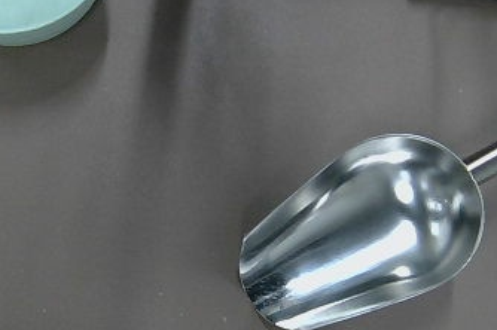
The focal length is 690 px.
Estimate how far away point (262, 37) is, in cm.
48.0
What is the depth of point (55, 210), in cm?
45.4
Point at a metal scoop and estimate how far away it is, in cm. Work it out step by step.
Position in the image: (381, 228)
Opposite edges: (398, 135), (463, 265)
Size in pixels = √((463 − 398)² + (265 − 135)²) = 145 px
Real size ≈ 8.7 cm
Depth = focal length × real size ÷ size in pixels = 690 × 8.7 ÷ 145 = 41.4 cm
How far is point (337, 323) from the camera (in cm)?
43.5
